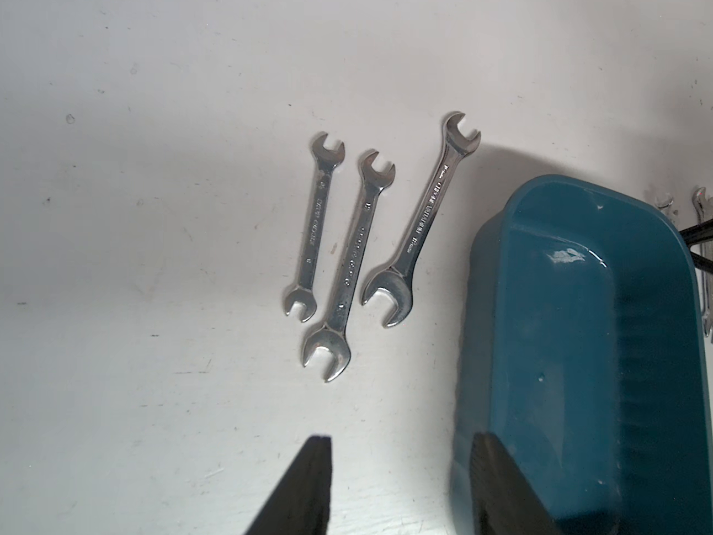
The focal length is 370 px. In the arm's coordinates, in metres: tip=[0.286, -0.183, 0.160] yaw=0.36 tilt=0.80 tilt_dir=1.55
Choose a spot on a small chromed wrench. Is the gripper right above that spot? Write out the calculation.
Small chromed wrench: pixel (327, 338)
Where the gripper would land: (321, 389)
Error right in the picture: about 0.002 m
Error up in the picture: about 0.028 m
Picture right, in the arm's axes = (cos(yaw), sin(yaw)) = (cos(0.36), sin(0.36)) = (0.936, 0.352)
Picture up, in the arm's axes = (-sin(yaw), cos(yaw)) = (-0.352, 0.936)
Move = error right * picture right + error up * picture up = 0.002 * (0.936, 0.352) + 0.028 * (-0.352, 0.936) = (-0.008, 0.027) m
Target = tip + move = (0.286, -0.183) + (-0.008, 0.027) = (0.278, -0.156) m
Distance to move = sqrt((-0.008)^2 + 0.027^2) = 0.028 m
Lined up (within 0.02 m)? 0.028 >= 0.02, so no
